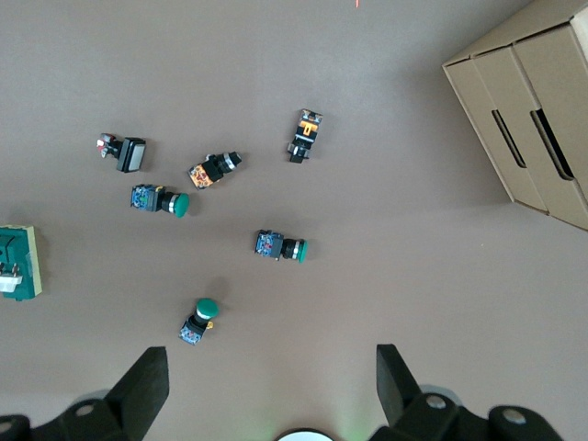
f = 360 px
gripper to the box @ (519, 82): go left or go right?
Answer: right
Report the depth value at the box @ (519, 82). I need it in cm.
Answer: 36.1 cm
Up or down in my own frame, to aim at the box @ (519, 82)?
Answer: up
